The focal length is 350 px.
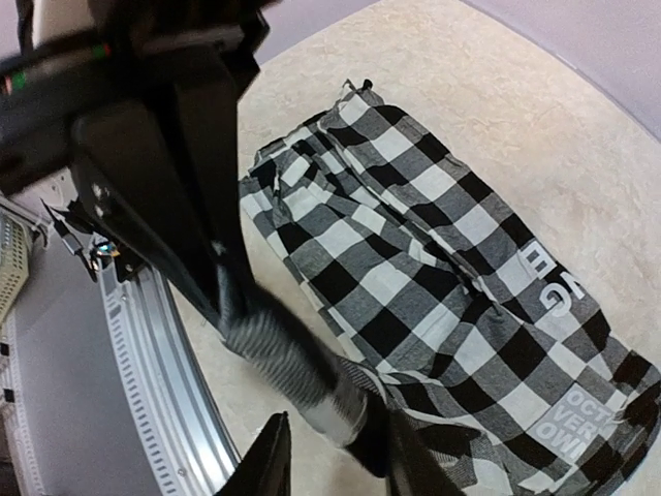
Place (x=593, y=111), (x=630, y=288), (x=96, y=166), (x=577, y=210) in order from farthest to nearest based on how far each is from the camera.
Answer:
(x=593, y=111) → (x=577, y=210) → (x=630, y=288) → (x=96, y=166)

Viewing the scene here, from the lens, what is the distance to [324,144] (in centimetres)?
46.8

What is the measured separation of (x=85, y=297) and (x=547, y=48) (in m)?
0.91

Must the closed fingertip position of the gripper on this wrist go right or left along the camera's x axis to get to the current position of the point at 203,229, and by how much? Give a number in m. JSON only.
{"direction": "left", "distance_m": 0.038}

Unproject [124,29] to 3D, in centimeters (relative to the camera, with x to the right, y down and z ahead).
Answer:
(-5.3, -5.6, 6.8)

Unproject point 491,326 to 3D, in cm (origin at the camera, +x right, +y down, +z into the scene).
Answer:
(15.1, 7.5, 30.7)

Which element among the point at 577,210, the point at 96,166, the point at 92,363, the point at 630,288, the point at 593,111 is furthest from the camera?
the point at 92,363

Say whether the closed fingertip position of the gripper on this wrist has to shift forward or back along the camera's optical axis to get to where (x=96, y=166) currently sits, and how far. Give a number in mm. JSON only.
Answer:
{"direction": "back", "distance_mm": 22}

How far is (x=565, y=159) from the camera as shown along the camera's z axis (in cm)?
37.9

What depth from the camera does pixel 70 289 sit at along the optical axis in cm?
53.0

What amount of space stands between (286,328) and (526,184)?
0.39 metres

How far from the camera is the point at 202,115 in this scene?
89mm

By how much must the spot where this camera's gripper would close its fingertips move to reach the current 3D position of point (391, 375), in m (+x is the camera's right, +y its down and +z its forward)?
(0.058, 0.074, 0.235)

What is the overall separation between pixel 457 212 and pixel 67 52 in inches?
15.02

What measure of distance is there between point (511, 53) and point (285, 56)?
405mm

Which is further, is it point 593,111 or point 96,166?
point 593,111

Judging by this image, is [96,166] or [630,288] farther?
[630,288]

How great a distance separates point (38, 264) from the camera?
0.59 m

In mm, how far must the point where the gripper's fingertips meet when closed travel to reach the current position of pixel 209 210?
72

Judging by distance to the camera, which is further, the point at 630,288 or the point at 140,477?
the point at 140,477

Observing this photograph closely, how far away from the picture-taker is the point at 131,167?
0.255ft

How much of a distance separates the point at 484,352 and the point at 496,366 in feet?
0.06

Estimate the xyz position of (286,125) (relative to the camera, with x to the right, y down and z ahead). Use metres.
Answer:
(-0.070, -0.187, 0.520)

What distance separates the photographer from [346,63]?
1.781 ft

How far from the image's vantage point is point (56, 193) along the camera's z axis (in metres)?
0.36

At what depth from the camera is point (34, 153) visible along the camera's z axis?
64mm

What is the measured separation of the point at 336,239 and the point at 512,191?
0.22 meters
